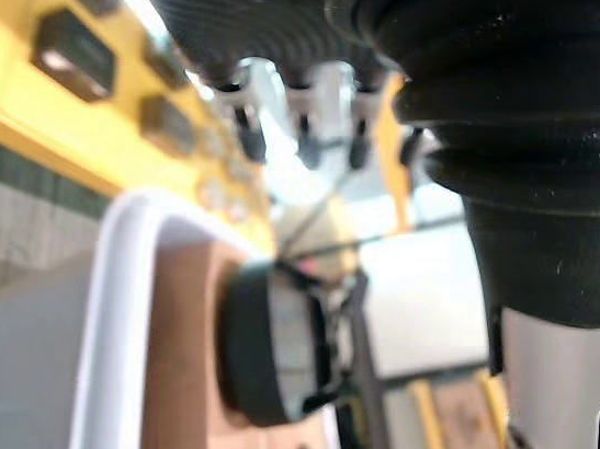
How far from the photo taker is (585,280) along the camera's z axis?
8.7cm

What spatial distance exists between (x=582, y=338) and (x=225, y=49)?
0.130 metres

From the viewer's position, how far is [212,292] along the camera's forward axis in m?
0.234

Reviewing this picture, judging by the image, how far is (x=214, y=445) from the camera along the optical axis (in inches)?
7.48

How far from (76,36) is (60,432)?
566 millimetres

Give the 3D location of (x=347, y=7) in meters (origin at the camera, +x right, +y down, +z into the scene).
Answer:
(0.009, -0.041, 0.064)

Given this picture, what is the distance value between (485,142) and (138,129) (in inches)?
27.48

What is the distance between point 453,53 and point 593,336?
9.3cm

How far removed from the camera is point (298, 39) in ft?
0.269

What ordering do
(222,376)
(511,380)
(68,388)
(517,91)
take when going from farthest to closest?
(222,376)
(68,388)
(511,380)
(517,91)

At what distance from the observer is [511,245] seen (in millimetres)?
94

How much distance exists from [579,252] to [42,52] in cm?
62.3

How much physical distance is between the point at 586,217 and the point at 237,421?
0.721 ft

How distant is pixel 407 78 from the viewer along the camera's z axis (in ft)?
0.245

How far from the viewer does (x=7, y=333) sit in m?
0.208

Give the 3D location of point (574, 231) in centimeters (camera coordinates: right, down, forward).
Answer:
(7.0, 0.2, 8.1)

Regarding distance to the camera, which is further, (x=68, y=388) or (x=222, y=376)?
(x=222, y=376)

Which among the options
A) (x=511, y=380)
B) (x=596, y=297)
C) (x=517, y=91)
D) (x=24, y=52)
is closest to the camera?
(x=517, y=91)

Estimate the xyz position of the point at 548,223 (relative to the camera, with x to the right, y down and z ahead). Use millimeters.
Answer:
(65, 0, 83)

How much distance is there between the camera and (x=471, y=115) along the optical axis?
0.197ft

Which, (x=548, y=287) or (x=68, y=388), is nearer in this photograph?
(x=548, y=287)

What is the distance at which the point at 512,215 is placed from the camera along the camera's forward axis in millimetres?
87
